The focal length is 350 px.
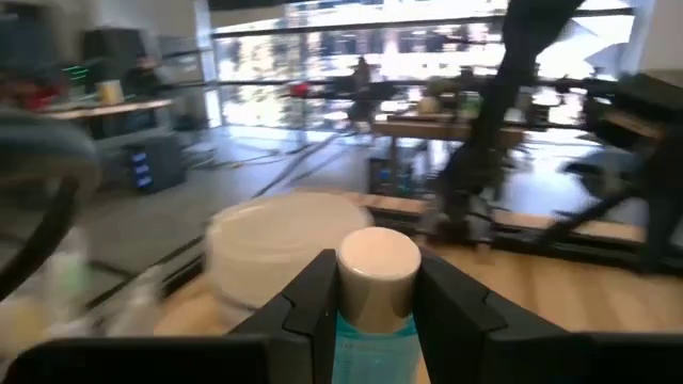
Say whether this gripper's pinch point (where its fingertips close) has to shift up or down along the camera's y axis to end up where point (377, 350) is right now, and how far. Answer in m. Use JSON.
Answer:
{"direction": "down", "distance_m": 0.025}

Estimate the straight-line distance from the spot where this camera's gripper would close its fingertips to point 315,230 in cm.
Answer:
9.8

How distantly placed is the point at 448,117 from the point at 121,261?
2.27 meters

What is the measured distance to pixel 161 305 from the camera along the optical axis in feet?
1.57

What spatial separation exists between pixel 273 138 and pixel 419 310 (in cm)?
521.2

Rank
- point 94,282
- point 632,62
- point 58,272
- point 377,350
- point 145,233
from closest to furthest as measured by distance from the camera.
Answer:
point 377,350 → point 58,272 → point 94,282 → point 145,233 → point 632,62

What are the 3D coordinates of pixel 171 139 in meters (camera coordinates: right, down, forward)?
(-1.768, -0.576, 3.525)

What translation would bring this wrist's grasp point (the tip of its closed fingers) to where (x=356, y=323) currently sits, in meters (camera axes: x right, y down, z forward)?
(-0.006, 0.016, -0.015)

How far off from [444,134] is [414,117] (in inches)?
13.33

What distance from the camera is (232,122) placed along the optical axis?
5.39 meters

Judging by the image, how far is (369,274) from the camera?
0.09 meters

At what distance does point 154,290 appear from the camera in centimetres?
20.0

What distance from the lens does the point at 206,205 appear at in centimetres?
317.9

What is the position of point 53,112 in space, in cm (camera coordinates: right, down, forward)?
(-235.6, -67.3, 277.6)

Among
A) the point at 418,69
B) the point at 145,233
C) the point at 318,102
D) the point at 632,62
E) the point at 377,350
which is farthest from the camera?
the point at 318,102

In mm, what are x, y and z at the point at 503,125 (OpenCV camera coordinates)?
(238, -105, 514)

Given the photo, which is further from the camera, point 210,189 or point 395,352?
point 210,189

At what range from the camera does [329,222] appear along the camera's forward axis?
0.707 feet

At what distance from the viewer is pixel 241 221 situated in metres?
0.22

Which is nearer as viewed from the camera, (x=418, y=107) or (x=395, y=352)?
(x=395, y=352)

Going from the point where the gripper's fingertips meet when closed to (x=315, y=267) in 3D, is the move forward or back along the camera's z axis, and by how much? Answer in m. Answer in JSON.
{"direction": "back", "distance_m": 0.021}

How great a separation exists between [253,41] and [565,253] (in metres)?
5.30

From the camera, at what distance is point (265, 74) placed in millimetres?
5019

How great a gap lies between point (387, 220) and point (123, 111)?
3.30 meters

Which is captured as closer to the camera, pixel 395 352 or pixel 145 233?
pixel 395 352

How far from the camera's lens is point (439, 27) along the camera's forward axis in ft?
13.21

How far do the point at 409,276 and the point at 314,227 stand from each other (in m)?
0.12
